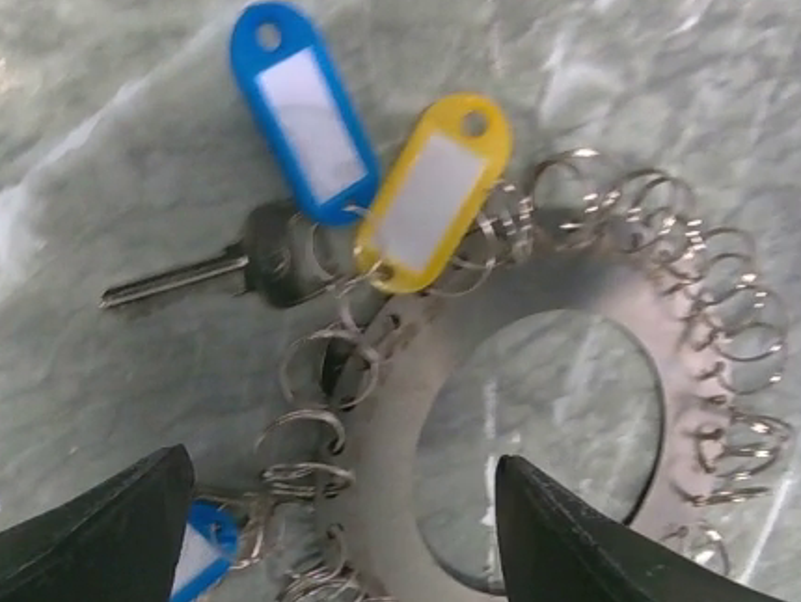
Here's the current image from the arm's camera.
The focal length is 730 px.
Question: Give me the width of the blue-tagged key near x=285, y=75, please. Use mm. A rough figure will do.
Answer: 21 millimetres.

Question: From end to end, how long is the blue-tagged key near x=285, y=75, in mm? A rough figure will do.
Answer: 49 millimetres.

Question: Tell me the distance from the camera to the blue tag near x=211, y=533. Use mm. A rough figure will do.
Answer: 177 millimetres.

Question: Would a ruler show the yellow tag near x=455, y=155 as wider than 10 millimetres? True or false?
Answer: True.

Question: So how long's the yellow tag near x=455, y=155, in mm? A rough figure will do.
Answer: 49 millimetres.

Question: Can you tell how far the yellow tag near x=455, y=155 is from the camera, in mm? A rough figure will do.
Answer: 167 millimetres.

